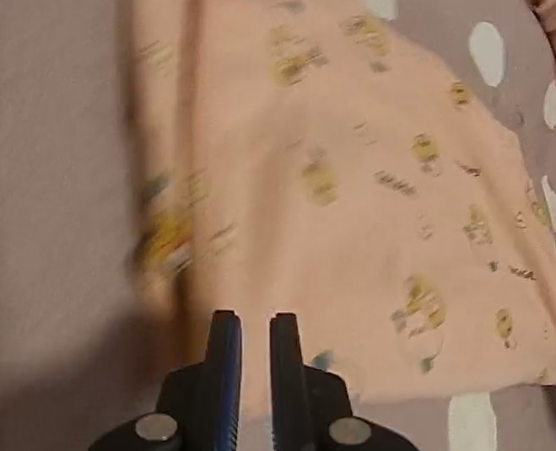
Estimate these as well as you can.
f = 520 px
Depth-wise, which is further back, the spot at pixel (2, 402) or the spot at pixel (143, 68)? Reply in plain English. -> The farther one is the spot at pixel (143, 68).
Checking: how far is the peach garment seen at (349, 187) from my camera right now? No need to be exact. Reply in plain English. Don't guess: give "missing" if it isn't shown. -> Roughly 23 centimetres.
